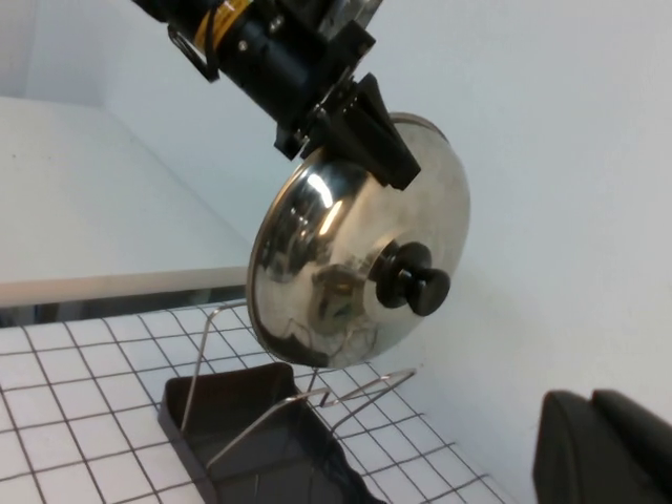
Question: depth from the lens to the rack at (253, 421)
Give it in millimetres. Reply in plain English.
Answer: In this image, the depth of the rack at (253, 421) is roughly 630 millimetres.

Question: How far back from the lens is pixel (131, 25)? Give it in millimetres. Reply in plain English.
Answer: The distance from the camera to pixel (131, 25) is 1076 millimetres.

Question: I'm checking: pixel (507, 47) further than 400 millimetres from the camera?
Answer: Yes.

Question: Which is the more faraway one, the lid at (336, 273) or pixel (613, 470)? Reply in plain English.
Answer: Depth comparison of the lid at (336, 273) and pixel (613, 470): the farther is the lid at (336, 273).

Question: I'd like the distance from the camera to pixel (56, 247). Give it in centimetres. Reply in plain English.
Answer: Measured from the camera, pixel (56, 247) is 75.9 centimetres away.

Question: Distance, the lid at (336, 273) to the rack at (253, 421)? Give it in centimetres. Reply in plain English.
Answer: The lid at (336, 273) and the rack at (253, 421) are 27.7 centimetres apart.

